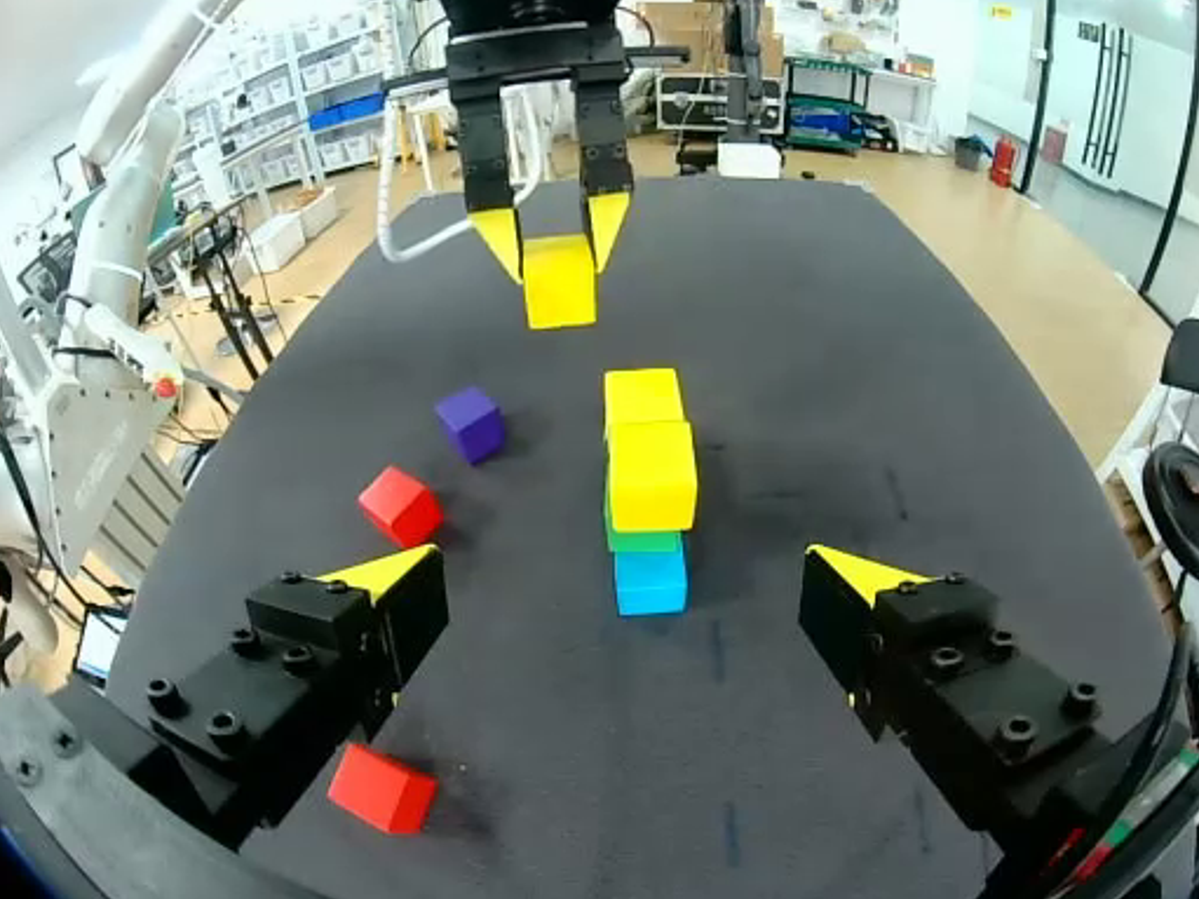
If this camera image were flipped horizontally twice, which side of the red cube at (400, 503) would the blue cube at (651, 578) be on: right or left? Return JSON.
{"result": "right"}
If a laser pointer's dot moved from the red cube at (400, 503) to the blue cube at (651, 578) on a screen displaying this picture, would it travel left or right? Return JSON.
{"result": "right"}
